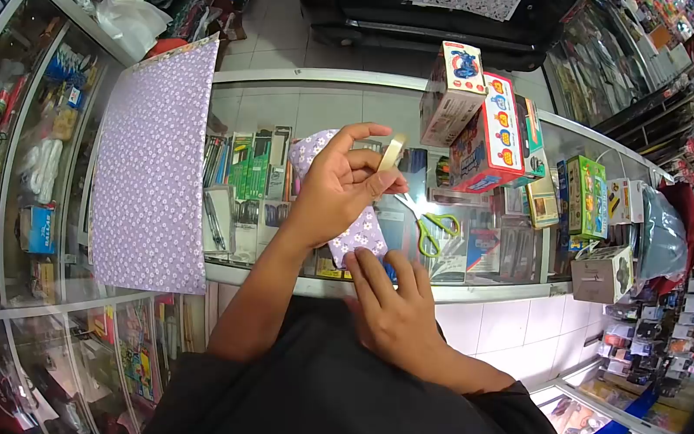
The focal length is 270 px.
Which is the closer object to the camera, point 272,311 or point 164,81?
point 272,311

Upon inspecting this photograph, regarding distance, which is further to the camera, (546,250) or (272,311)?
(546,250)

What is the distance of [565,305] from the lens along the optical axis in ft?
4.499

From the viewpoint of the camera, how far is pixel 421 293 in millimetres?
270

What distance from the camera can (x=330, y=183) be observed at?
0.860 feet

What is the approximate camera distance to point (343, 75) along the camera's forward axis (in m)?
0.417

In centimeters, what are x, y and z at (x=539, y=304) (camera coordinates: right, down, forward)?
(128.2, 59.5, 137.0)

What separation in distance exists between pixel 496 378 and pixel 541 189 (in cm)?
32.8

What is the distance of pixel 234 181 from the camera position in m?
0.594

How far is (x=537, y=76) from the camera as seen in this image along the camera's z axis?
5.026 feet

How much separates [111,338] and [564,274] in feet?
4.608

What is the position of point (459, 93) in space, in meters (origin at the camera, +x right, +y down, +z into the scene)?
(0.124, -0.133, 0.251)

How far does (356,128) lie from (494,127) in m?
0.170

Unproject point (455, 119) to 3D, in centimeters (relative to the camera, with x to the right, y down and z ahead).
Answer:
(13.9, -12.3, 30.4)

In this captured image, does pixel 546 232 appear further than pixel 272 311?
Yes

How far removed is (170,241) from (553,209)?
26.73 inches

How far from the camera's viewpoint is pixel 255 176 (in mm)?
601

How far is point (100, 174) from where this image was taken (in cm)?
38.6

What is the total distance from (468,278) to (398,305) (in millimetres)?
392

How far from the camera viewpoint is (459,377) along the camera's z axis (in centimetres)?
27.1

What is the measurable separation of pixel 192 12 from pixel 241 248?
1152 mm
